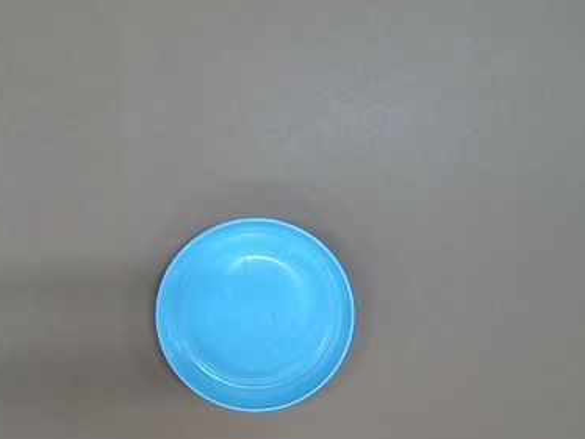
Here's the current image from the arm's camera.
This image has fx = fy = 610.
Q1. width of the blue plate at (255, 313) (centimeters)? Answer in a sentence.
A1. The true width of the blue plate at (255, 313) is 19.9 centimeters.

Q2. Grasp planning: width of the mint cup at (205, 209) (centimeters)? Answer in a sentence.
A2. The camera can't see the mint cup from here.

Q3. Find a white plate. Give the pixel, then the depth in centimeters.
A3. I don't see a white plate.

